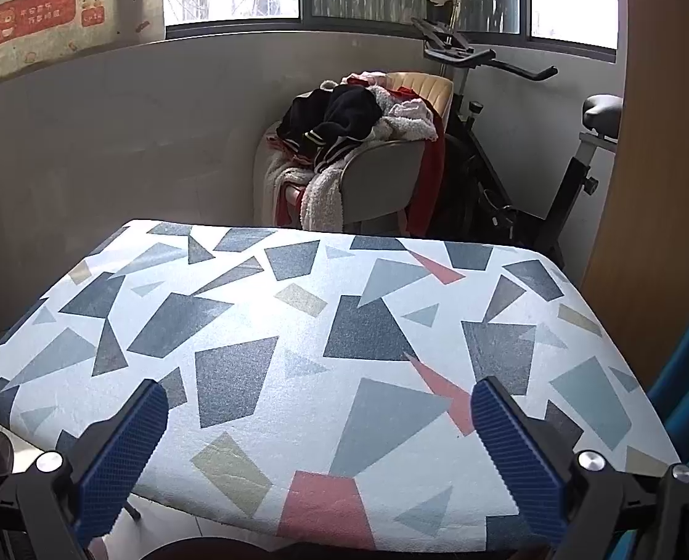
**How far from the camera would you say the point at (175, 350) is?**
18.2 in

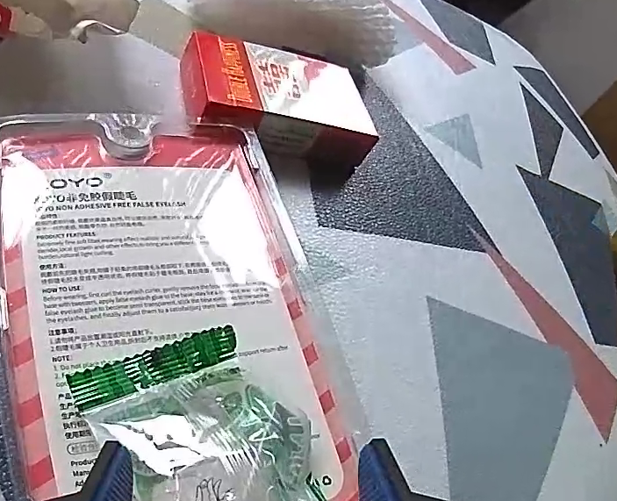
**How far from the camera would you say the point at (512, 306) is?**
10.8 in

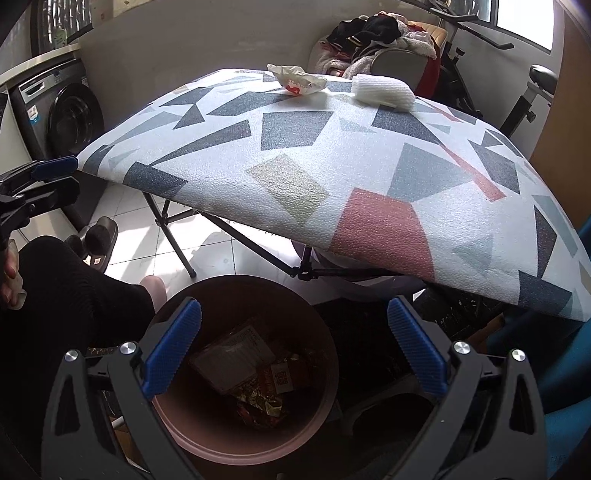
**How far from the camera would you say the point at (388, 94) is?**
13.9 in

